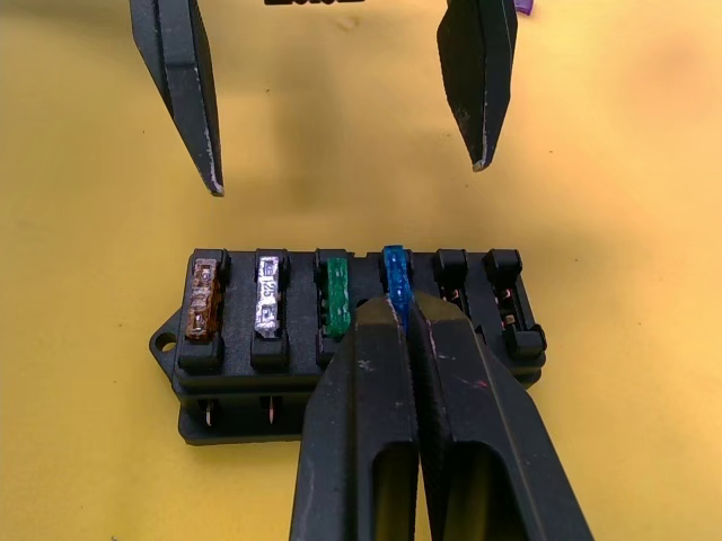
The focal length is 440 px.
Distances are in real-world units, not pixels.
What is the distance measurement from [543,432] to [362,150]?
14.0cm

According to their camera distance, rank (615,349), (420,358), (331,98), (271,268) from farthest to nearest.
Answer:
(331,98) → (615,349) → (271,268) → (420,358)

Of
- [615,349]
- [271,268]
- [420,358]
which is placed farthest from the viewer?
[615,349]

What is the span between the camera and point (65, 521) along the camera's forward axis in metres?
0.10

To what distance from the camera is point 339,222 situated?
6.26 inches

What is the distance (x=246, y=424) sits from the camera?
0.11 m

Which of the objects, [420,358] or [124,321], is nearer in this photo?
[420,358]

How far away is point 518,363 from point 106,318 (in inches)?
4.56

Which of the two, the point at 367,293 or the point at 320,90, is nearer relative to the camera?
the point at 367,293

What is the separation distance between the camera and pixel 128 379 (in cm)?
12.1

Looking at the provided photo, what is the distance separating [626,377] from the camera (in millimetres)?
141

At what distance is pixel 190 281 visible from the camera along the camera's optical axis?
0.353ft

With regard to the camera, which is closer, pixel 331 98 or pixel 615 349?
pixel 615 349

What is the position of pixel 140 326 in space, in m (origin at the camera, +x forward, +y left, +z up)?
(0.129, 0.064, -0.016)

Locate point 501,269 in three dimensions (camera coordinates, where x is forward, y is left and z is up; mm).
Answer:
(121, -38, 0)

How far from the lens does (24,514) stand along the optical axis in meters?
0.10

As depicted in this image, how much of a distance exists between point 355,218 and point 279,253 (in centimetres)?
5.3

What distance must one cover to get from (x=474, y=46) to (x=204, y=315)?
0.330 feet

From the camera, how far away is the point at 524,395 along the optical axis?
0.07m

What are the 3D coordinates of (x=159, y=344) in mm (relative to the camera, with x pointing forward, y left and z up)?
(116, 53, -19)

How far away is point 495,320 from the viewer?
0.380 feet

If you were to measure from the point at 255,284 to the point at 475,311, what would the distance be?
0.06m

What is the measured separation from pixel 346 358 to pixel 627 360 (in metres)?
0.12
